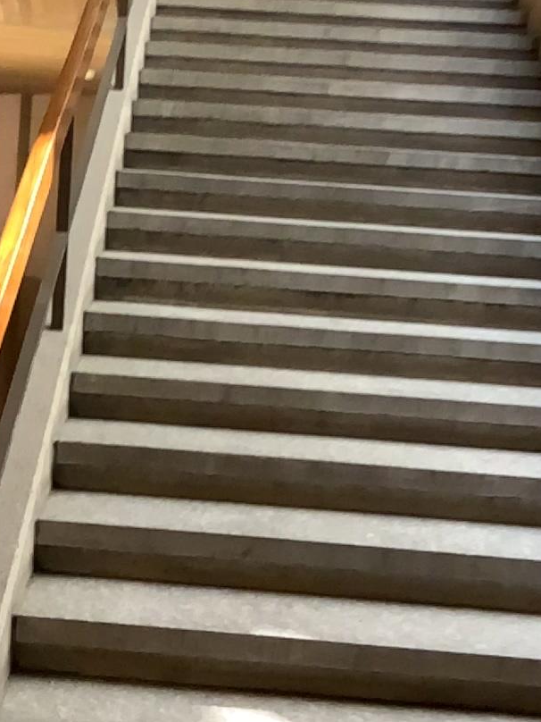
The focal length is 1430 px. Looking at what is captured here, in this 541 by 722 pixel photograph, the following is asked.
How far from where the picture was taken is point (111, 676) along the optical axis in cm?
352

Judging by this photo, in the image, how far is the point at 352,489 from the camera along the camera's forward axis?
4.11 m

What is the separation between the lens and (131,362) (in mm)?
4541

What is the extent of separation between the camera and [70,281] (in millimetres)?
4177

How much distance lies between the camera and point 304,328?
4.78 metres

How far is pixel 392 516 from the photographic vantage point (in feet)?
13.3

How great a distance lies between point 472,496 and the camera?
163 inches

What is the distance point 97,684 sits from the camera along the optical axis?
11.5ft

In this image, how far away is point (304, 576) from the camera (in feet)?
12.6
